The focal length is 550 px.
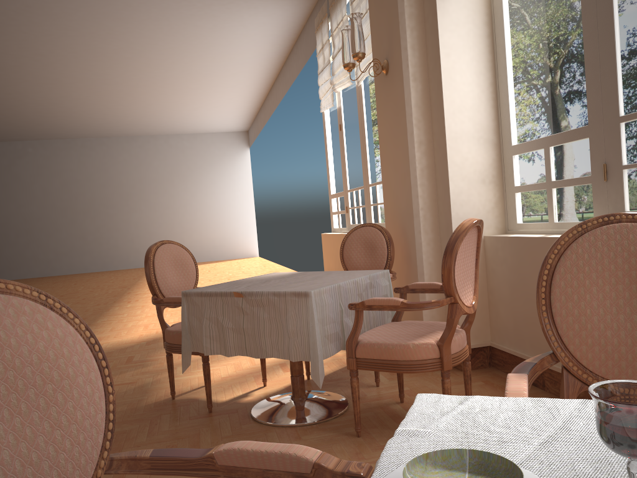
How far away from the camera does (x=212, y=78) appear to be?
1110 centimetres

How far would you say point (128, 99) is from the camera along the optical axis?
12194 millimetres

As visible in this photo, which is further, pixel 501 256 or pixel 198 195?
pixel 198 195

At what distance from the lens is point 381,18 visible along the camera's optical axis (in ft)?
12.0

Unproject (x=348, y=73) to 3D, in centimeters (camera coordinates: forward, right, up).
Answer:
(595, 33, 185)

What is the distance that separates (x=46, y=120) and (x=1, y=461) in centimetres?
1477

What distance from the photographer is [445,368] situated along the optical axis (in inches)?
90.1

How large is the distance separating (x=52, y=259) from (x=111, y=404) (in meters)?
17.1

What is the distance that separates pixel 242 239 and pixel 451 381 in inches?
581

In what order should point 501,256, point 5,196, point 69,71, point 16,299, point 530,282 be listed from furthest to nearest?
point 5,196, point 69,71, point 501,256, point 530,282, point 16,299

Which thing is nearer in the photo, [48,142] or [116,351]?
[116,351]

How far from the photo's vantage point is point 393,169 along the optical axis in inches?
146

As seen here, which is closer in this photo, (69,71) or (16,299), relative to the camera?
(16,299)

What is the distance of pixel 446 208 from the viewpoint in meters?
3.32

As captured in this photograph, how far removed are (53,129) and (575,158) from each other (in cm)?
1488

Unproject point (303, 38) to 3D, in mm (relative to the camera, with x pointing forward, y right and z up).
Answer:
(8652, -229, 3242)

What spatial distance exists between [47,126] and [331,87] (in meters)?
10.4

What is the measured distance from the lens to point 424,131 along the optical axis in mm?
3410

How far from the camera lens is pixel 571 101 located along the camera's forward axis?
106 inches

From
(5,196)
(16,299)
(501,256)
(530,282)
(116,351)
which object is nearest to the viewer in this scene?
(16,299)

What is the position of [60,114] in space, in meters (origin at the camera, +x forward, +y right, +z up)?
(13.09, -6.12, 3.12)

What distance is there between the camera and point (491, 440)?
69cm

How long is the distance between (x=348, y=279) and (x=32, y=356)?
198 cm
